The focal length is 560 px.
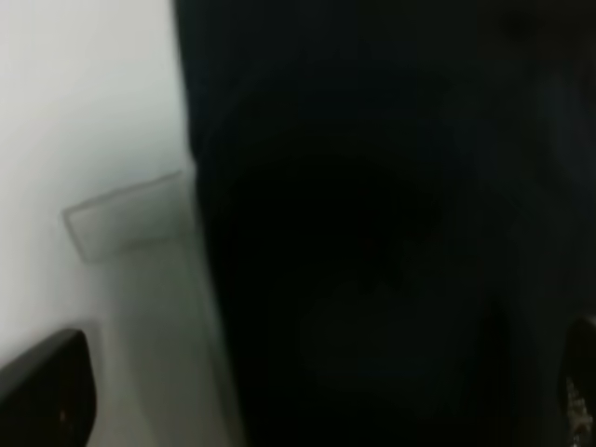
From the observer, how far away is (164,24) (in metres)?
0.121

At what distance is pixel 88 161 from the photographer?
0.365 feet

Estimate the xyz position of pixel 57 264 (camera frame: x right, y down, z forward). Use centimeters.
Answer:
(-4.5, 0.8, 10.8)

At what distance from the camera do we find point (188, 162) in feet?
0.408

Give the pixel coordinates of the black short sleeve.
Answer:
(372, 223)

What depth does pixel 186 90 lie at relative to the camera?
0.124 meters

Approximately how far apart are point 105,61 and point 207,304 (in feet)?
0.181

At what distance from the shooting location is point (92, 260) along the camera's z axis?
0.367 feet

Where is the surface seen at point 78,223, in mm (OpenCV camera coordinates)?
(-42, 1, 110)

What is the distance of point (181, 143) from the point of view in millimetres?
123

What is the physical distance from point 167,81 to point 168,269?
4.0 cm

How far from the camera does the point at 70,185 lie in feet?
0.358

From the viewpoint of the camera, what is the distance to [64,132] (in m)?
0.109

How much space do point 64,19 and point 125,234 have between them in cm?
4.3
